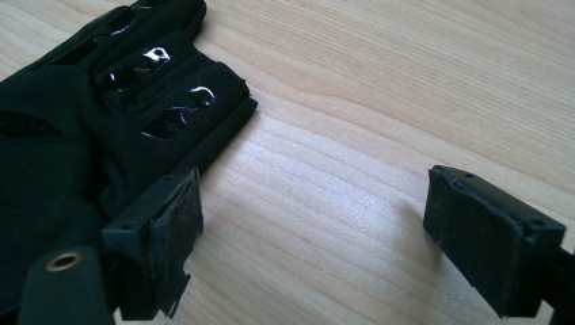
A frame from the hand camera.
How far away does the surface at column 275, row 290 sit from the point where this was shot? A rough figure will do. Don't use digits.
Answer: Nine centimetres
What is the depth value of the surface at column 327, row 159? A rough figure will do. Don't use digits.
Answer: Twelve centimetres
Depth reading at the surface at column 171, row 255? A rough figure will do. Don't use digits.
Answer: Seven centimetres
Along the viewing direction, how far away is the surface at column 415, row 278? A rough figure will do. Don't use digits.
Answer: Nine centimetres
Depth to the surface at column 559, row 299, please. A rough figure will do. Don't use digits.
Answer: Five centimetres
